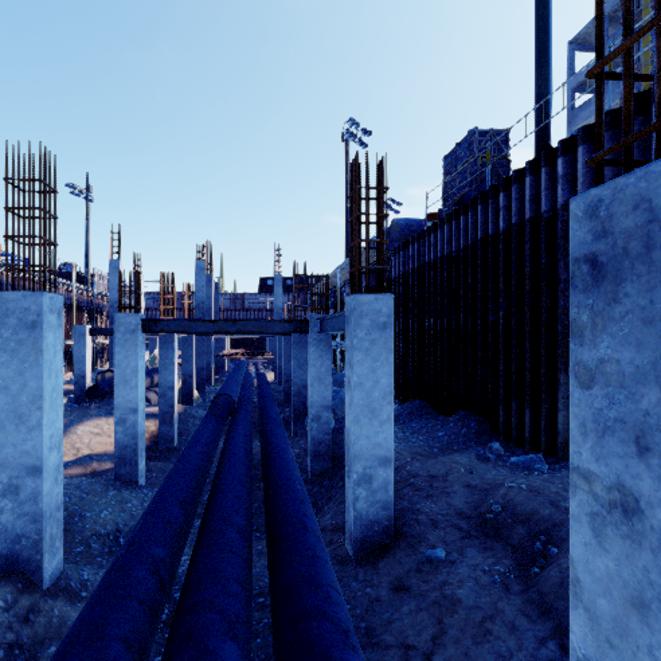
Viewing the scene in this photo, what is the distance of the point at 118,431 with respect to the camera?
34.2 feet

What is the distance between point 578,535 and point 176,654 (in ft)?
8.83

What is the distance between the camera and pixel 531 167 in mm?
9758

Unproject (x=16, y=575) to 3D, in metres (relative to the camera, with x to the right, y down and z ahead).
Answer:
(-4.28, 3.34, 5.42)

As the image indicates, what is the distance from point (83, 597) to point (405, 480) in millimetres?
5874

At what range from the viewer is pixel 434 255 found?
48.1 feet

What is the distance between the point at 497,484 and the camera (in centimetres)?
742

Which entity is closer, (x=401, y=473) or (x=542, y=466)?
(x=542, y=466)

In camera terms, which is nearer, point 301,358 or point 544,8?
point 544,8

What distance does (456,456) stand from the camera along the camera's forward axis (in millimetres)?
9578

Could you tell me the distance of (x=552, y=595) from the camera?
4430 millimetres

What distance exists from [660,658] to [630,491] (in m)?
0.58

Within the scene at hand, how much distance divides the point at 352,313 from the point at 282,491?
2767mm

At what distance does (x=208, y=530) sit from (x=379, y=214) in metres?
4.90

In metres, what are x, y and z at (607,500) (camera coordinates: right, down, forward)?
(1.15, 0.72, 1.90)

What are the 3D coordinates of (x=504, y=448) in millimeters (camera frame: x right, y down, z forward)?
(3864, 2658, 10034)

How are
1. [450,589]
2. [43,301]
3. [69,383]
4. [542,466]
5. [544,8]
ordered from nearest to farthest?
[450,589] → [43,301] → [542,466] → [544,8] → [69,383]

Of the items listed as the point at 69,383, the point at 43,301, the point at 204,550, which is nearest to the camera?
the point at 204,550

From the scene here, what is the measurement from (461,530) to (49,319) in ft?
21.9

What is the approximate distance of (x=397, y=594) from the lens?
5.33 metres

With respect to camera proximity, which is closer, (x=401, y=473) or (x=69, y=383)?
(x=401, y=473)

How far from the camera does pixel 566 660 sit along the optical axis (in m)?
3.80

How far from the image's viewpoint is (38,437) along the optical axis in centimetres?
561
